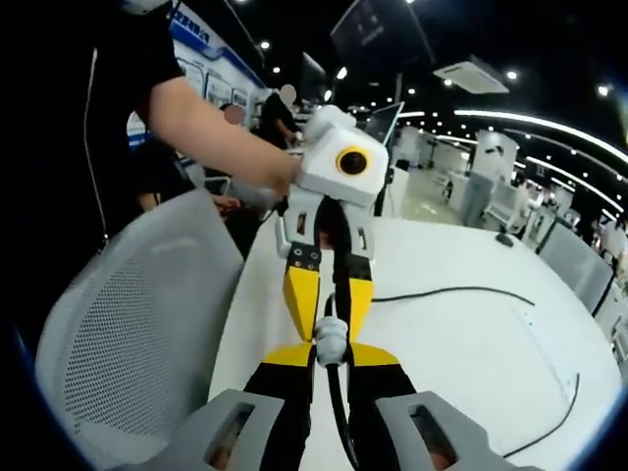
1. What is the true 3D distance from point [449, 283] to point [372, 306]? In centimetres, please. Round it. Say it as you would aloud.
twenty-one centimetres
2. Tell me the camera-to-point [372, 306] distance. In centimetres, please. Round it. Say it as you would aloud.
thirty-two centimetres
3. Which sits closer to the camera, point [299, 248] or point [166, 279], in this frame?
point [299, 248]
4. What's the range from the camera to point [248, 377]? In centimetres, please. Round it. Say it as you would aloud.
nineteen centimetres
